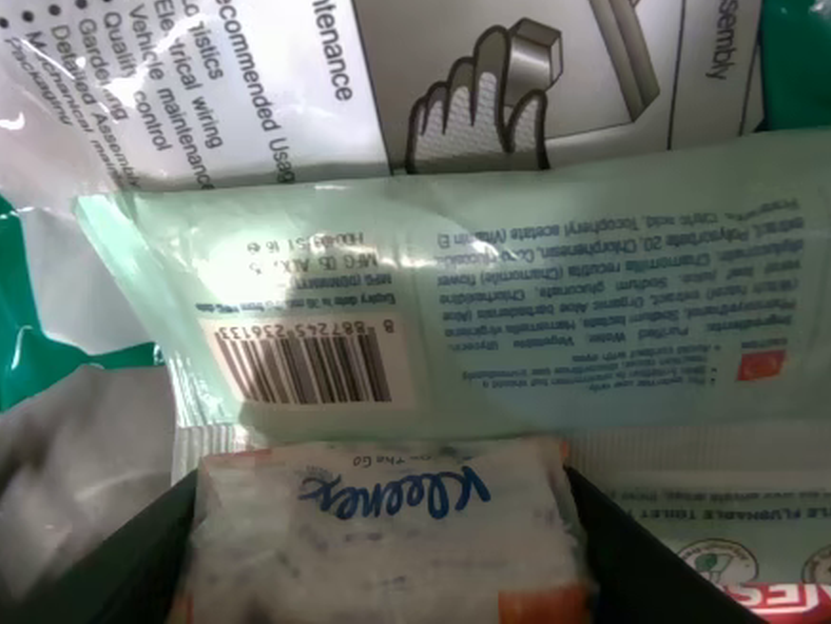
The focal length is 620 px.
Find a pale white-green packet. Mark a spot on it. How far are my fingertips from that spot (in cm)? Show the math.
Where the fingertips would meet: at (375, 500), depth ≈ 9.5 cm
Pale white-green packet: at (733, 282), depth ≈ 7.1 cm
Forward = object depth − fingertip depth = 7.1 − 9.5 = -2.4 cm
Right of the fingertips ≈ 4.2 cm
Down from the fingertips ≈ -3.4 cm
Straight-line distance = √(forward² + right² + down²) = √((-2.4)² + 4.2² + (-3.4)²) = 5.9 cm
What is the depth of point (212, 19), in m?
0.075
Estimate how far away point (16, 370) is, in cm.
10.3
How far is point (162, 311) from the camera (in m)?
0.092
